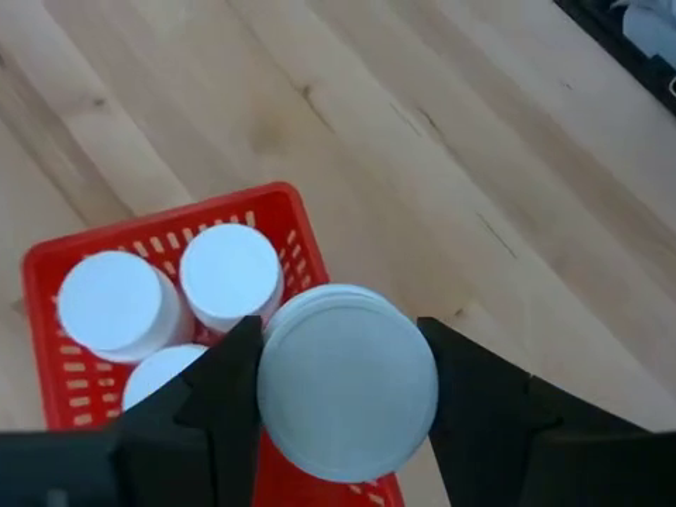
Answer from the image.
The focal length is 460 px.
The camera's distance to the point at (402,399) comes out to 9 cm.
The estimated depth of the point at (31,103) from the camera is 24 cm.
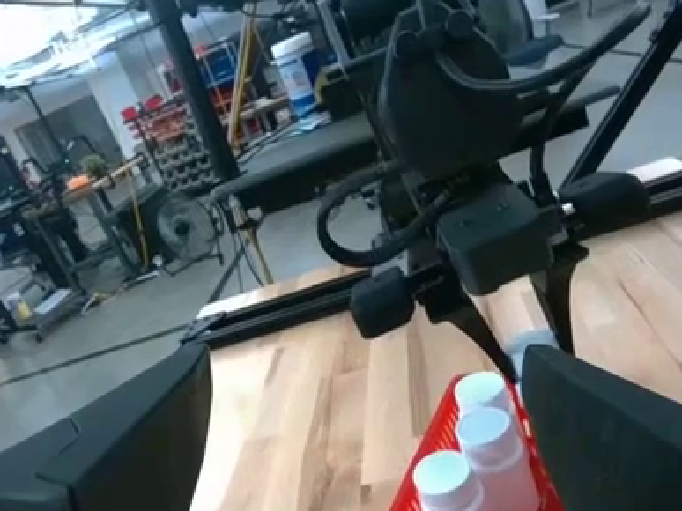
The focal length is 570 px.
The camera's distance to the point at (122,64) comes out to 461 cm.
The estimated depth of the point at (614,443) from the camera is 8 cm.
